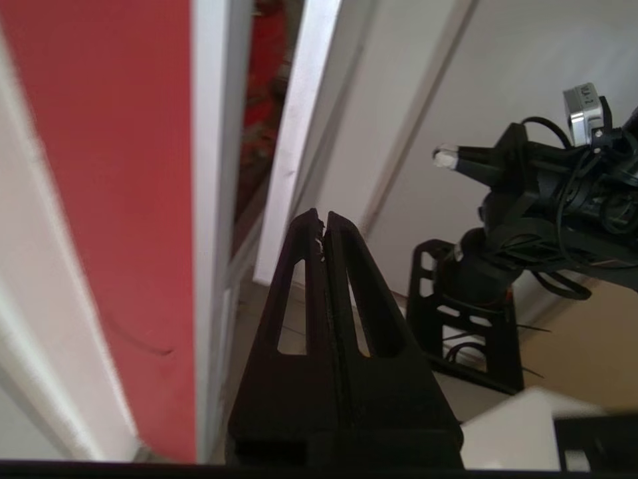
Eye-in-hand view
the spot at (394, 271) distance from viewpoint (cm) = 129.8
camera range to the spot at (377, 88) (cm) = 91.9
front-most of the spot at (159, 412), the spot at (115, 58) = spot at (115, 58)
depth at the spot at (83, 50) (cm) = 28.6
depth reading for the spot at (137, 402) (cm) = 71.2
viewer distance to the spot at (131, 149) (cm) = 33.3
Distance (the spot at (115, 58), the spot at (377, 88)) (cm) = 71.2
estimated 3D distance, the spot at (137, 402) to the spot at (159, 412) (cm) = 4.3
